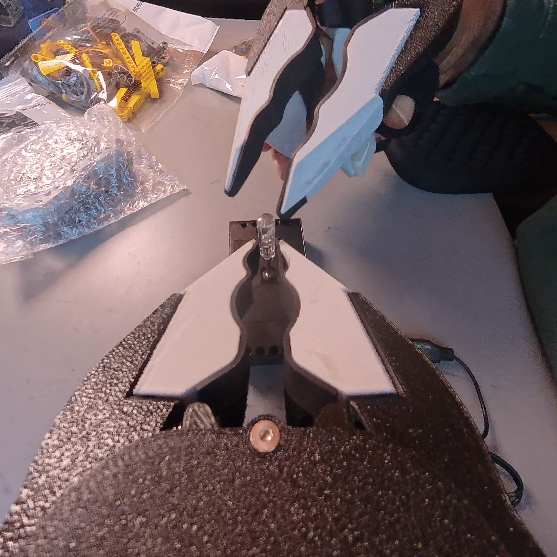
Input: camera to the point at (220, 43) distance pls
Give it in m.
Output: 0.373 m
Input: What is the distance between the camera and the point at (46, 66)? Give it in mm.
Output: 264 mm
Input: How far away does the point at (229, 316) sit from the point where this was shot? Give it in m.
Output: 0.086 m
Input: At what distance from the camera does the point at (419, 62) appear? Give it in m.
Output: 0.107 m
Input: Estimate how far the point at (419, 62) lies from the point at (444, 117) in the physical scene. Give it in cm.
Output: 21.7 cm
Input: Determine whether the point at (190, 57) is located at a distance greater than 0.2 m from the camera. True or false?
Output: true
